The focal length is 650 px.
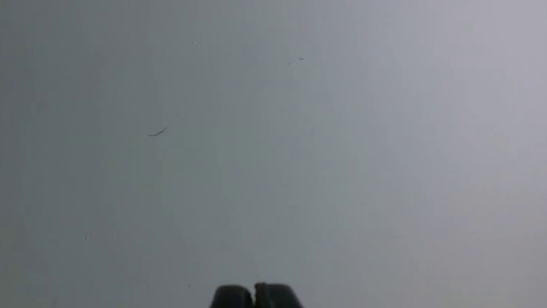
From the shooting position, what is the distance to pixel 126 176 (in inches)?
32.17

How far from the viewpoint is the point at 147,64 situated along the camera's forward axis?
81.0 cm

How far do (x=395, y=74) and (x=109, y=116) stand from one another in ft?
1.195

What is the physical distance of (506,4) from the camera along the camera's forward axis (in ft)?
2.724

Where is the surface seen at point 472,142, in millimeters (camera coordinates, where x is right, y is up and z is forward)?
(248, 14, 832)

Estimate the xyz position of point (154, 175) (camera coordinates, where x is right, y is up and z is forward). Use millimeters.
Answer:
(-151, -28, 819)

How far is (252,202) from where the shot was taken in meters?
0.824

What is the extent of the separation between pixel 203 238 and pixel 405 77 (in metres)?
0.326

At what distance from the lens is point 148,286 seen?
827mm

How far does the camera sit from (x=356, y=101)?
82.2 cm

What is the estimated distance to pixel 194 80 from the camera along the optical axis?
2.669 feet

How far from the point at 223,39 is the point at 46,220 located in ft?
1.057

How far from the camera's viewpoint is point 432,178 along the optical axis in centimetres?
83.0

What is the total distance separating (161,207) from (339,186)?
8.99 inches

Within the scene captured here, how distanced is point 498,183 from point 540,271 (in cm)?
12.4

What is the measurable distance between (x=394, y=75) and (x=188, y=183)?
292mm

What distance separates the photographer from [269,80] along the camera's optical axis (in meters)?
0.817

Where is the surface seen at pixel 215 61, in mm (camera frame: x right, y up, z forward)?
(-73, 116, 813)
